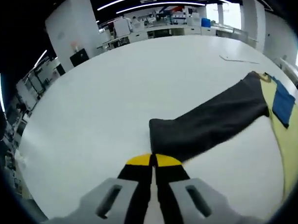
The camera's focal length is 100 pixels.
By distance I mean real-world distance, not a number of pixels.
The distance of the spot at pixel (71, 145) from the spot at pixel (219, 41) is about one thousand thirty-three millimetres.
Looking through the camera, the dark grey cloth sleeve at (211, 120) is about one hundred fifty-one millimetres away.
Between the dark grey cloth sleeve at (211, 120) and the spot at pixel (162, 23), the distance is three thousand eight hundred twenty-six millimetres.
distance from the spot at pixel (182, 181) to the spot at pixel (119, 180) is roughly forty-seven millimetres
distance from the spot at pixel (213, 90) to the spot at pixel (225, 150) is roughly one hundred forty-nine millimetres
Between the spot at pixel (225, 150) and the spot at pixel (219, 41), the one that comes first in depth is the spot at pixel (225, 150).
The spot at pixel (213, 90) sits two hundred thirteen millimetres from the camera.
From the camera's viewpoint, the closer of the spot at pixel (71, 145) and the spot at pixel (119, 180) is the spot at pixel (119, 180).
